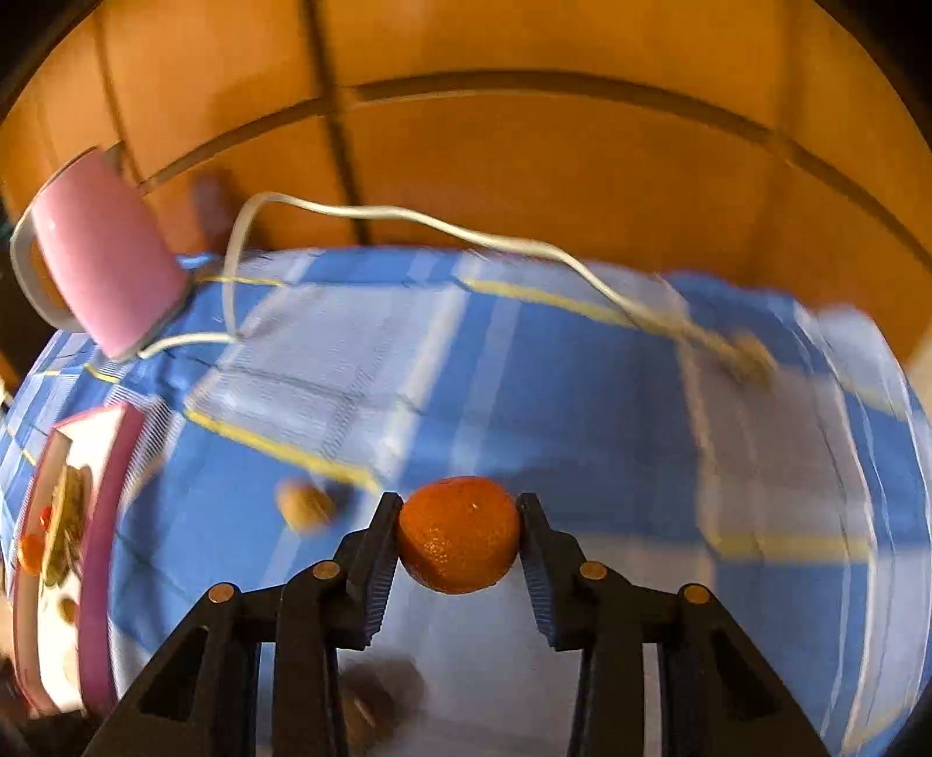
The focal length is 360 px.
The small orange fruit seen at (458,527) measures 3.5cm across.
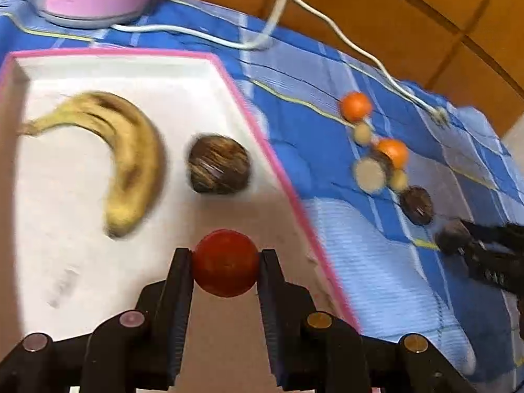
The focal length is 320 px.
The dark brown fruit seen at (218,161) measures 4.2cm across.
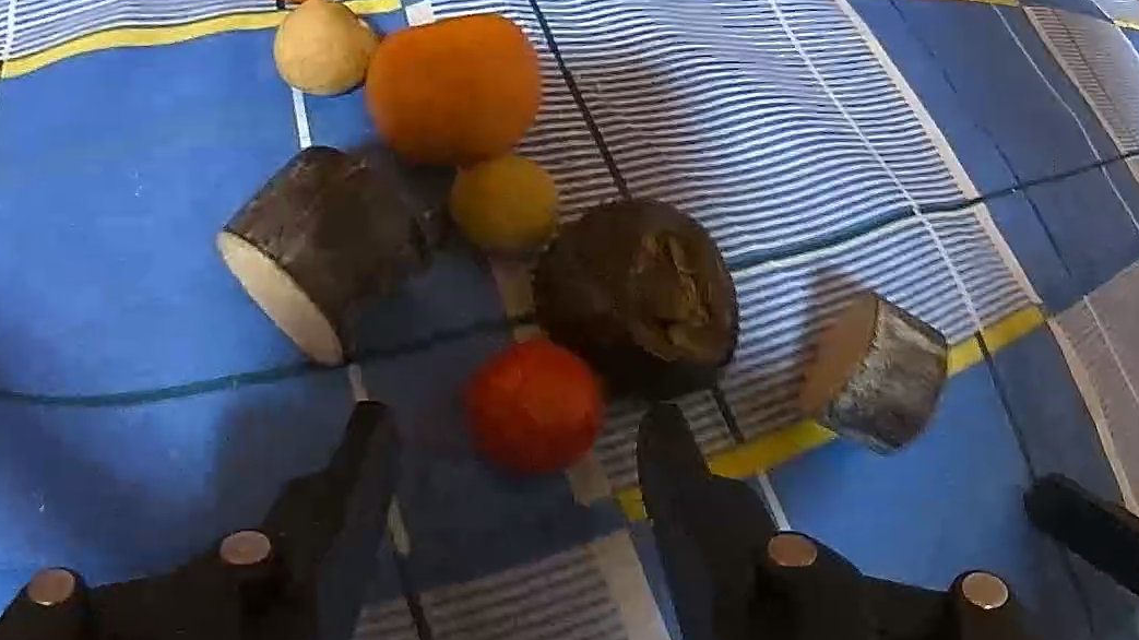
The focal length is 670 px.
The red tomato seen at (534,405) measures 2.5cm across.
